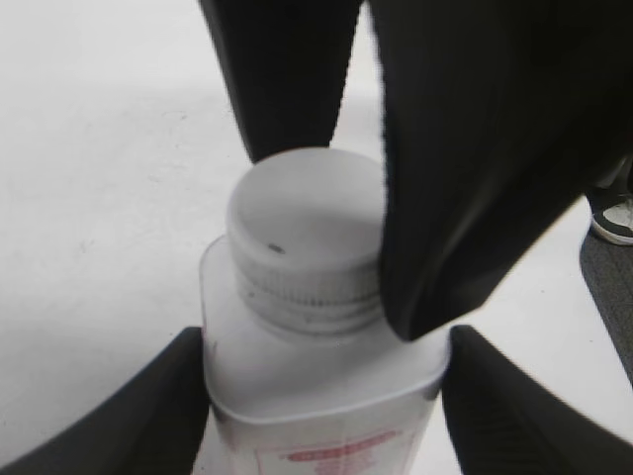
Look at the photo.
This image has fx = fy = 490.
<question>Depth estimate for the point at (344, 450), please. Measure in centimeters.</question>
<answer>Roughly 10.9 cm</answer>
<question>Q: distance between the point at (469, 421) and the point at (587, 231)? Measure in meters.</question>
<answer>Roughly 0.205 m</answer>
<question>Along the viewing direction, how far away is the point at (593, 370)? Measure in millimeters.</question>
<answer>Roughly 208 mm</answer>
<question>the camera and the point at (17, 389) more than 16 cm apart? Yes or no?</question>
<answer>Yes</answer>
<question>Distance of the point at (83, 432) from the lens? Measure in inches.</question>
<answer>Roughly 3.0 in</answer>
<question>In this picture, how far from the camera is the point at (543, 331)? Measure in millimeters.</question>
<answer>Roughly 221 mm</answer>
